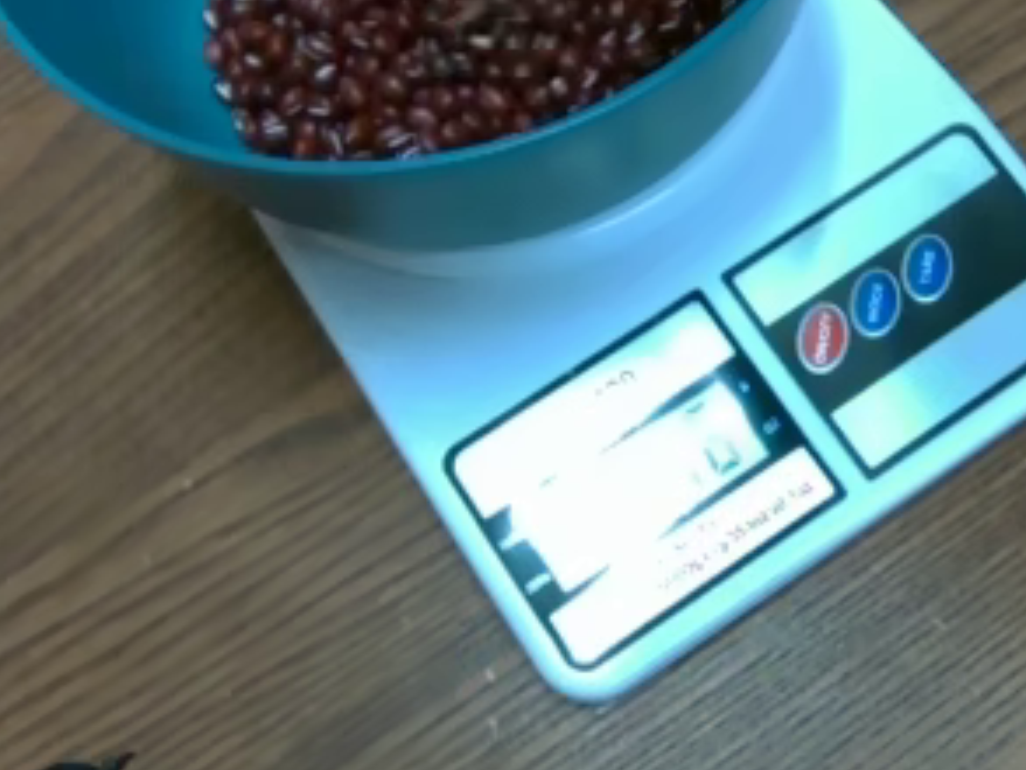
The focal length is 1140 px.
Input: the rectangular display near 646,474 how wide
Answer in mm.
Output: Approx. 67mm.
Input: Need depth of the scale from the camera. Answer in mm.
Output: Approx. 249mm.
Input: Find the distance between the rectangular display near 646,474 and the camera. Answer in mm.
Output: Approx. 244mm.
